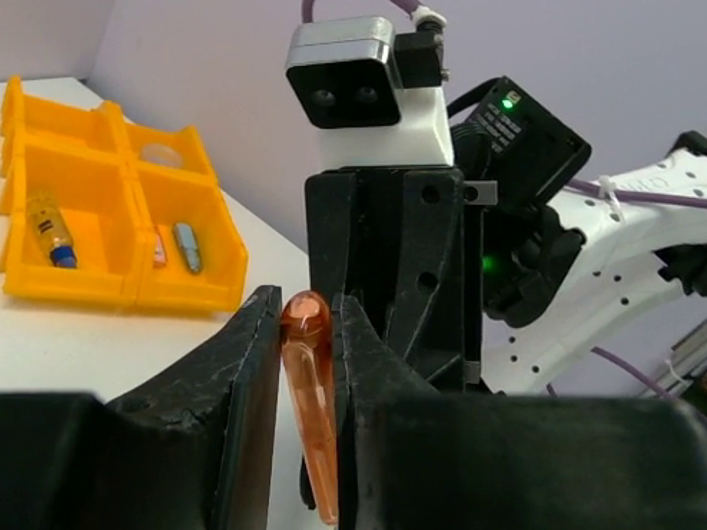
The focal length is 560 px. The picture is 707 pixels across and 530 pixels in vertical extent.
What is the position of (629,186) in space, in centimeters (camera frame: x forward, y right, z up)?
(41.0, 19.8, 5.7)

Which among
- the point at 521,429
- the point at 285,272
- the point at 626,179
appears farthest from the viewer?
the point at 285,272

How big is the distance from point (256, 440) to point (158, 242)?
62.0 centimetres

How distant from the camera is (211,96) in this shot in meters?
0.860

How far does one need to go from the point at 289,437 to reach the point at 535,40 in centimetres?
55.1

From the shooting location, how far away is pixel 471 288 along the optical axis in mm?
241

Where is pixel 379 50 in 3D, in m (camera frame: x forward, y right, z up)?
(0.202, 0.010, 0.078)

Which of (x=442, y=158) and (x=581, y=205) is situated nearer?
(x=442, y=158)

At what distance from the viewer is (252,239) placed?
0.806 meters

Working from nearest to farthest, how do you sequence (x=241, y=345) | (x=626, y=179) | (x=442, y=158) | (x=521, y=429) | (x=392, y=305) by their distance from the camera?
1. (x=521, y=429)
2. (x=241, y=345)
3. (x=392, y=305)
4. (x=442, y=158)
5. (x=626, y=179)

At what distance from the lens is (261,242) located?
81.5 cm

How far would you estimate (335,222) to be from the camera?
223 millimetres

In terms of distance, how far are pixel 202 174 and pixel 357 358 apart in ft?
2.190

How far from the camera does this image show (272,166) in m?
0.870

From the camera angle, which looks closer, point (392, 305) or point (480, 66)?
point (392, 305)

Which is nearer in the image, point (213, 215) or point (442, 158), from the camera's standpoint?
point (442, 158)

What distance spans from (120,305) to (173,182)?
0.175m

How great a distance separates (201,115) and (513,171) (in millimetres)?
700

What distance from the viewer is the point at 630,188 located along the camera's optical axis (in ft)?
1.341

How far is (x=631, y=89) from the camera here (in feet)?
2.235

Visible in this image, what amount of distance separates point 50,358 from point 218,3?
568 mm

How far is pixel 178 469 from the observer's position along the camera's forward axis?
50mm

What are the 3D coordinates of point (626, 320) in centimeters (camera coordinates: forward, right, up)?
(51.7, 24.5, -4.9)
